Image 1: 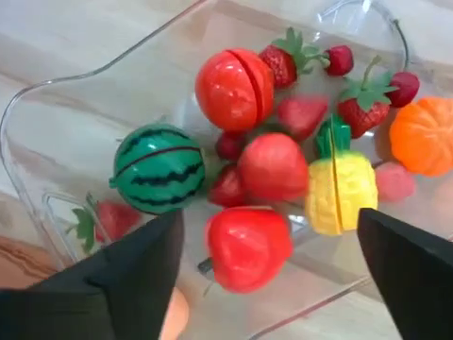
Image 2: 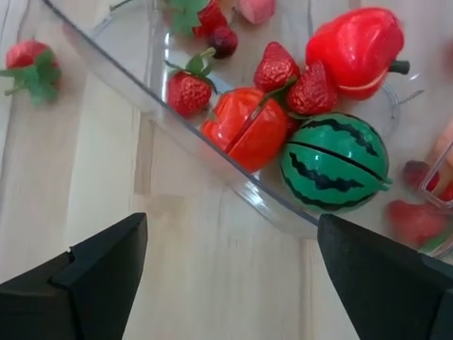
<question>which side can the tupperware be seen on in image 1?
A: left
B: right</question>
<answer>A</answer>
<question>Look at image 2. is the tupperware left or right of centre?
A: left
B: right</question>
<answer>B</answer>
